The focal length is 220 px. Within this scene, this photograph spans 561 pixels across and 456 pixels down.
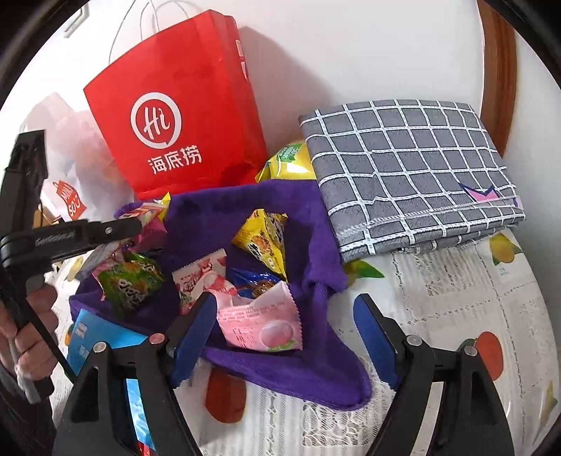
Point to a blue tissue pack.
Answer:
(105,327)

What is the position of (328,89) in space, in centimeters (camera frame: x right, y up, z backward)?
(6.8, 23.7, -28.0)

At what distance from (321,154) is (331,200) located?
6.8 centimetres

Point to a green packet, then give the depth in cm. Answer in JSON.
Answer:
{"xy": [131, 280], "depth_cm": 18.5}

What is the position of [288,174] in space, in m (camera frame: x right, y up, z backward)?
(0.004, 0.082, -0.271)

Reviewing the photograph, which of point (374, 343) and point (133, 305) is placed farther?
point (133, 305)

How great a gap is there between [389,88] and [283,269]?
1.098 feet

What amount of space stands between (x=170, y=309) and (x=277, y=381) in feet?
0.447

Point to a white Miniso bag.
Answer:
[66, 168]

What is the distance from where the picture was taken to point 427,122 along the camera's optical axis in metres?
0.244

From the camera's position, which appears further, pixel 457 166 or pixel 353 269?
pixel 457 166

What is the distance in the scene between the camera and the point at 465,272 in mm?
174

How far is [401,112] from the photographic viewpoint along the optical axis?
25.2cm

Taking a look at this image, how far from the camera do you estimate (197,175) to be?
0.920 ft

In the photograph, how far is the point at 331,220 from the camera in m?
0.213

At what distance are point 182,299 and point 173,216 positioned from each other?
0.162 m

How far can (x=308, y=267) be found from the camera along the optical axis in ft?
0.603

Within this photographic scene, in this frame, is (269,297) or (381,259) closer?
(269,297)

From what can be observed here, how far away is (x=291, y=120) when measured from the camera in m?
0.323

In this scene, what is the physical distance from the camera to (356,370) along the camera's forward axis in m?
0.132

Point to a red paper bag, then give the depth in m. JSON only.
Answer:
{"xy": [179, 115], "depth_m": 0.211}

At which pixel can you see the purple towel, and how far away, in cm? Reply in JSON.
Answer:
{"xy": [315, 371], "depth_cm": 11.9}

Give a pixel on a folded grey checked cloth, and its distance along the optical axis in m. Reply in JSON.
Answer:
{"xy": [409, 168], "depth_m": 0.234}
